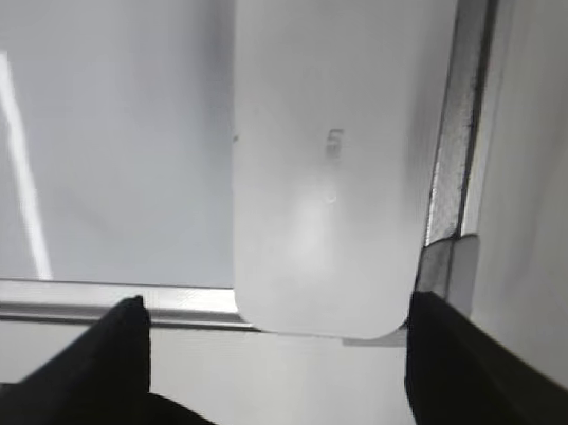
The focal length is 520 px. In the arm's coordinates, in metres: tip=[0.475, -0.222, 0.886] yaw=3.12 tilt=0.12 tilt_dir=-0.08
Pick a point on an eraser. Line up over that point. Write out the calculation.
Eraser: at (330, 165)
Spot straight below the gripper: (292, 232)
Gap right in the image: about 0.012 m
Gap up in the image: about 0.023 m
Image right, in the arm's axes = (cos(yaw), sin(yaw)) = (cos(3.12), sin(3.12)) = (-1.000, 0.022)
Image up, in the arm's axes = (-sin(yaw), cos(yaw)) = (-0.022, -1.000)
Move = gap right * image right + gap up * image up = 0.012 * (-1.000, 0.022) + 0.023 * (-0.022, -1.000) = (-0.013, -0.023) m
Target = tip + move = (0.475, -0.222) + (-0.013, -0.023) = (0.462, -0.245) m
Distance to move = sqrt((-0.013)^2 + (-0.023)^2) = 0.026 m
Already lined up (within 0.02 m)? 0.026 >= 0.02, so no
